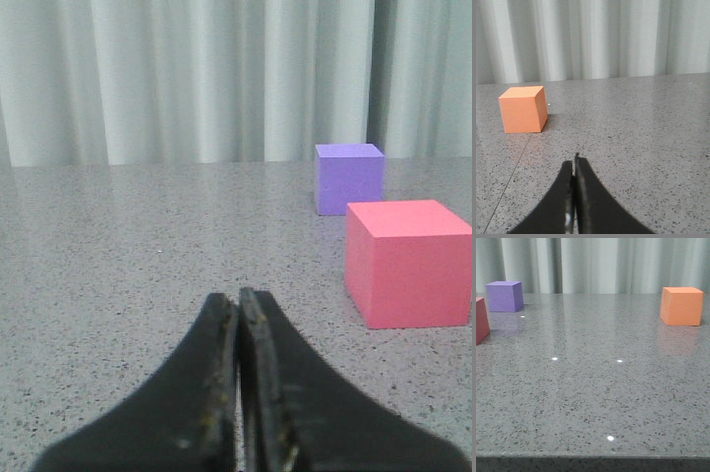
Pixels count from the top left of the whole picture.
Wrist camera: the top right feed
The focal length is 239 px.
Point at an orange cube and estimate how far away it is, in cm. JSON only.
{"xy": [523, 109], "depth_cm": 38.0}
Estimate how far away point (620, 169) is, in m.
0.28
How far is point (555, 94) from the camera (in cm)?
57.8
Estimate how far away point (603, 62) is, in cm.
68.3
